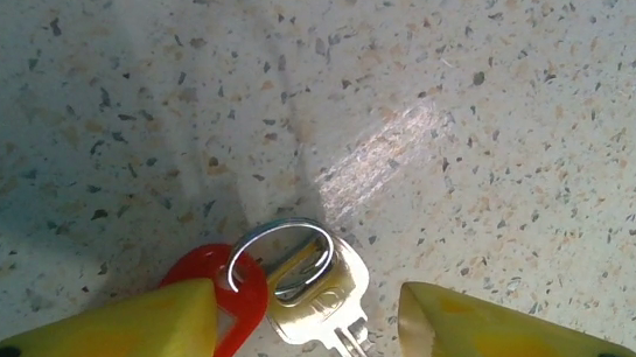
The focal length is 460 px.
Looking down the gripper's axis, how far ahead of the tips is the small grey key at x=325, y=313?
0.8cm
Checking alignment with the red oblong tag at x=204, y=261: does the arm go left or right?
left
